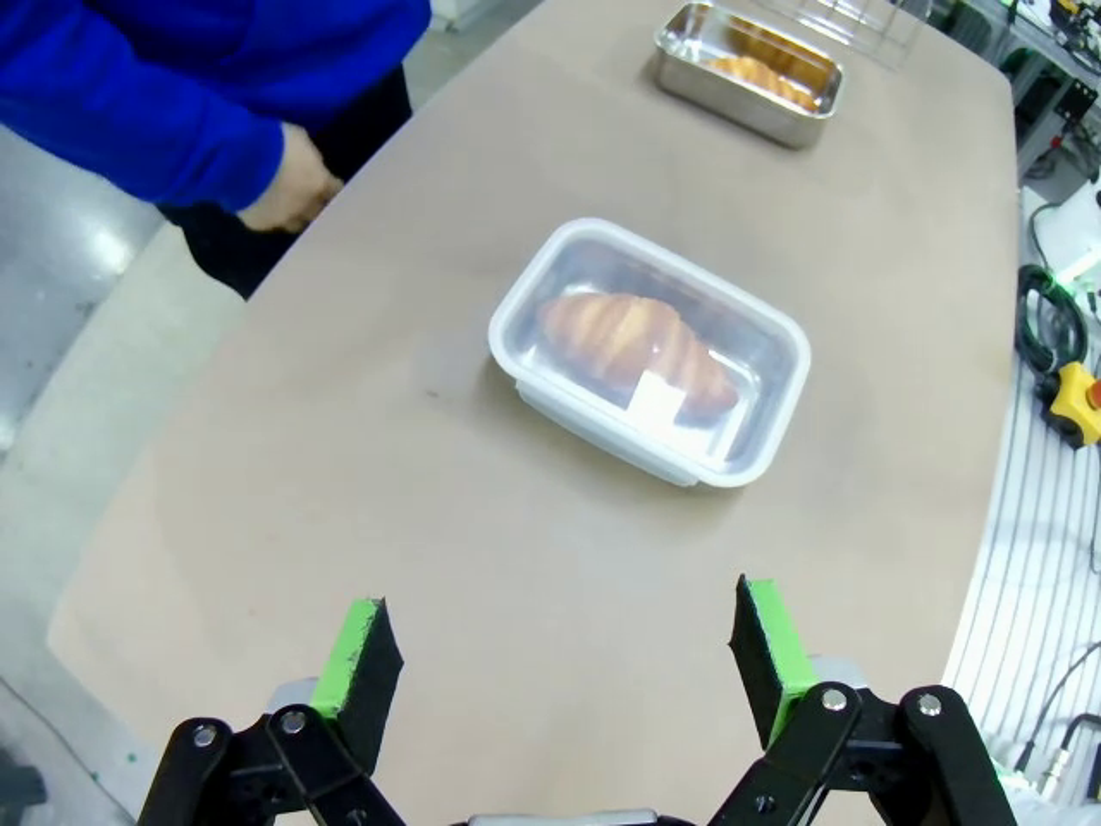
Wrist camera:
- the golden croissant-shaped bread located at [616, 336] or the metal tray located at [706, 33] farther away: the metal tray
